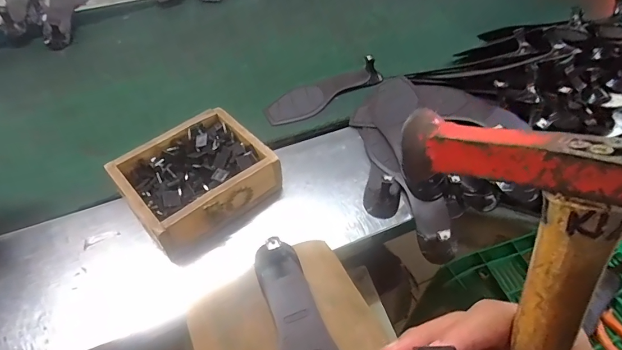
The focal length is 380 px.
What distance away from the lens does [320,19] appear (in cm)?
92.2

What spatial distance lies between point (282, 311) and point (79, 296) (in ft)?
0.82

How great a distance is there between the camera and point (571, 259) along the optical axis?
0.15 meters

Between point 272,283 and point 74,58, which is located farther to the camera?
point 74,58

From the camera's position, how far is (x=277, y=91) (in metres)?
0.71

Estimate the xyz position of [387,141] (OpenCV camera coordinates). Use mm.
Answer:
(116, -51, 575)

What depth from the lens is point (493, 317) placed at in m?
0.18

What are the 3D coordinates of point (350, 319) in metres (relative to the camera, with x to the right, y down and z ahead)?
(0.041, 0.151, 0.395)

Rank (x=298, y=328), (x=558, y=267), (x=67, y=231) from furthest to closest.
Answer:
(x=67, y=231)
(x=298, y=328)
(x=558, y=267)

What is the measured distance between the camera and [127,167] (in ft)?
1.65

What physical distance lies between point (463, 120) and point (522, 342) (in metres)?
0.42

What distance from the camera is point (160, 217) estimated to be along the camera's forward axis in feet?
1.51

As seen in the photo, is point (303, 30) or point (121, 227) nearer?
point (121, 227)

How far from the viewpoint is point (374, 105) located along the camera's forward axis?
643mm

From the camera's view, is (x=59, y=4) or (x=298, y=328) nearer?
(x=298, y=328)

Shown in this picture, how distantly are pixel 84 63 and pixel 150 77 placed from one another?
0.560 ft

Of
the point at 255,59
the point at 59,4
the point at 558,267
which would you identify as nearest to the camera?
the point at 558,267

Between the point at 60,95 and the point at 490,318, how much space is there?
0.83 meters

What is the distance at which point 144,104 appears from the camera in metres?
0.70

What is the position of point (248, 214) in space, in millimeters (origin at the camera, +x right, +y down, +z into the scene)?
(-83, 53, 506)

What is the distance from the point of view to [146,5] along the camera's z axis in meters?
0.90

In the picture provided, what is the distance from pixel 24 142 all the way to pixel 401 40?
30.43 inches

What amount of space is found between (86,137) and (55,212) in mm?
157
